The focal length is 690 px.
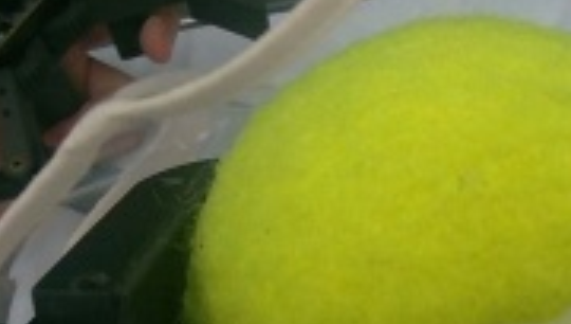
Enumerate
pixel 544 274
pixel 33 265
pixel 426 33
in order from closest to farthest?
pixel 544 274
pixel 426 33
pixel 33 265

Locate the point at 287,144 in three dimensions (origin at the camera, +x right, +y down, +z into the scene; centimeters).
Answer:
(0.0, -0.2, 8.0)

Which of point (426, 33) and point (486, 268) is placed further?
point (426, 33)

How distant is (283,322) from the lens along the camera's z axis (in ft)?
0.235

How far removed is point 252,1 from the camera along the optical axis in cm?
31.0

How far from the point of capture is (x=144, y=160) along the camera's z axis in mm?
380

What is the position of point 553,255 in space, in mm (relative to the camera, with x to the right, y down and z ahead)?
(26, 9, 63)

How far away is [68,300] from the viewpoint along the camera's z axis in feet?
0.244

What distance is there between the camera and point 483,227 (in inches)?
2.55

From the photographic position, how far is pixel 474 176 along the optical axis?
0.220ft

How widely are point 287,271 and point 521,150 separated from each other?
0.089 ft

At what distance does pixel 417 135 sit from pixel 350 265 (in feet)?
0.050

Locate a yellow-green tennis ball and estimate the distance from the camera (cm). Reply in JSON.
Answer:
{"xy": [477, 300], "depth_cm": 6.3}

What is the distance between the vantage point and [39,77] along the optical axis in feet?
1.007

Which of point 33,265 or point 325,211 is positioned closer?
point 325,211

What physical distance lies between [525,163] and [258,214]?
29mm

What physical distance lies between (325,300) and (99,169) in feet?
1.069

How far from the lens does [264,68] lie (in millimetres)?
169
